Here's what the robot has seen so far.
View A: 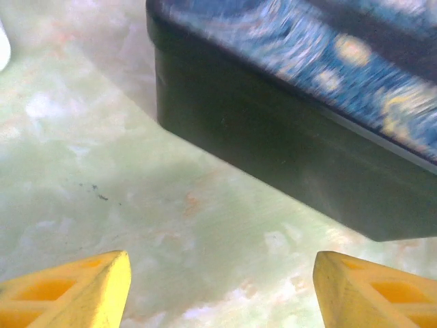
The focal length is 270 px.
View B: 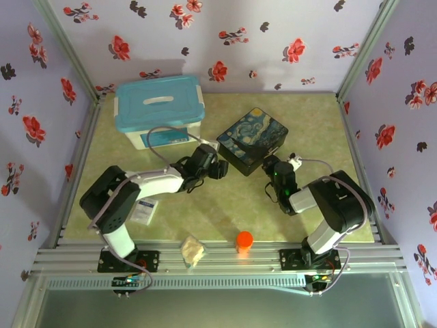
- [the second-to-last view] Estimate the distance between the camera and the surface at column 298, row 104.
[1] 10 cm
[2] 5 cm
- [1]
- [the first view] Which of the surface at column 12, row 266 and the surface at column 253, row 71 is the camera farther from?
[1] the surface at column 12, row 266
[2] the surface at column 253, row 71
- [1]
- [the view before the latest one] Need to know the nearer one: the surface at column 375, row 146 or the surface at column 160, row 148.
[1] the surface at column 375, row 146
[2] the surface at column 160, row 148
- [1]
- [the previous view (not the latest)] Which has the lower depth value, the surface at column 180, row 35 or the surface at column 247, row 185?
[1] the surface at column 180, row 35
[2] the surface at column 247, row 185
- [1]
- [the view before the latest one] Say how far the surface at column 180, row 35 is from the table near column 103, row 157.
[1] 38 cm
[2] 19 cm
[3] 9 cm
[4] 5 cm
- [3]
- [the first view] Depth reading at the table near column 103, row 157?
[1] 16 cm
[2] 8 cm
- [1]
